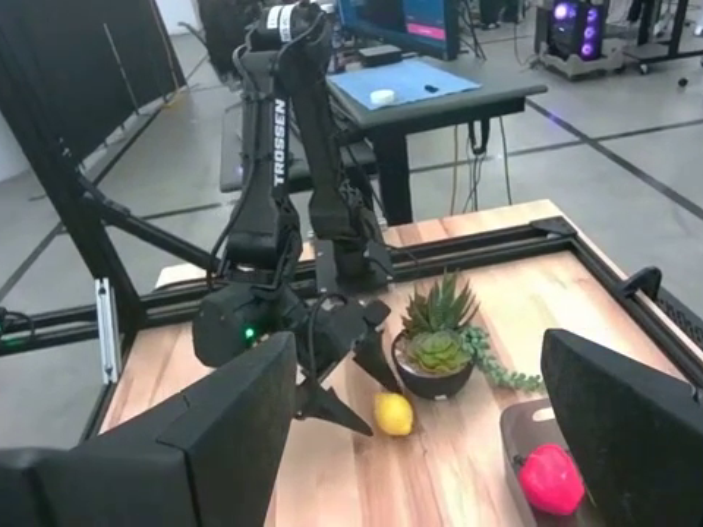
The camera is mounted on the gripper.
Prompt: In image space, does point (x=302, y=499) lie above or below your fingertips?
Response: below

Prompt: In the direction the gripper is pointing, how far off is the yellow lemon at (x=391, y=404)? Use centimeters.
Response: 35.0 cm

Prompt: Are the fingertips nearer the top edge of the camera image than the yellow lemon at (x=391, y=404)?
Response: yes

